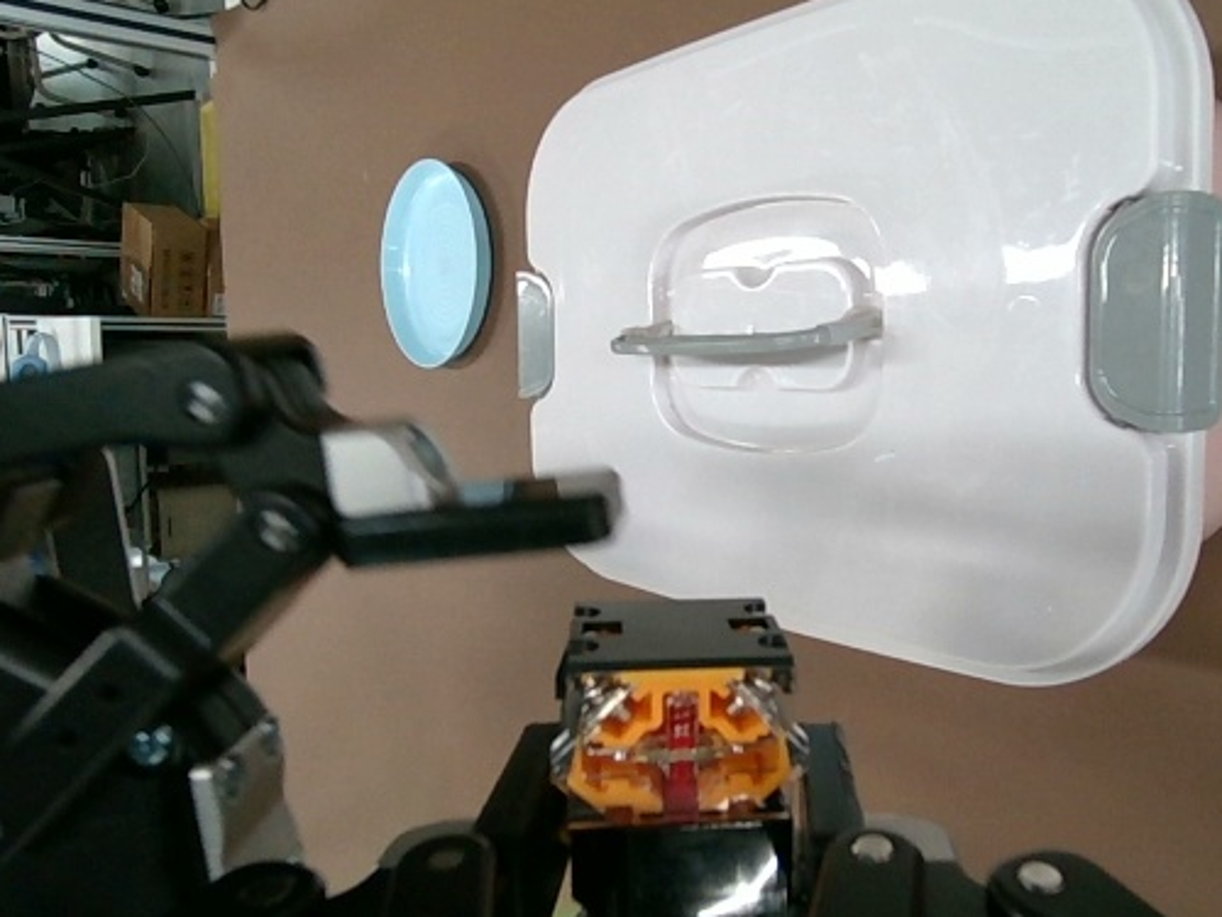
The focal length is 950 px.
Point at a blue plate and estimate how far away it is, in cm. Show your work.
Location: (436, 250)
Edges: (437, 162), (437, 365)
Span in pixels = 365 - 162 = 203 px
Real span ≈ 17.9 cm
Depth = focal length * real span / span in pixels = 950 * 17.9 / 203 = 83.8 cm
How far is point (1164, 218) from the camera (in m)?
0.26
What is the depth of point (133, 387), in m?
0.16
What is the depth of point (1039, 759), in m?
0.47
